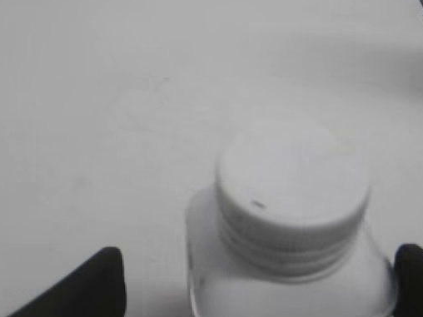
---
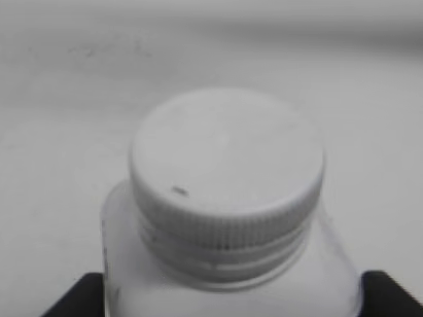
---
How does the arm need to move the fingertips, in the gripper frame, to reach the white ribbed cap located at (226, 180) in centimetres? left 0.2 cm; up 3.9 cm; back 1.3 cm
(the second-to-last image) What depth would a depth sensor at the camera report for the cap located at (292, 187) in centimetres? approximately 9.9 cm
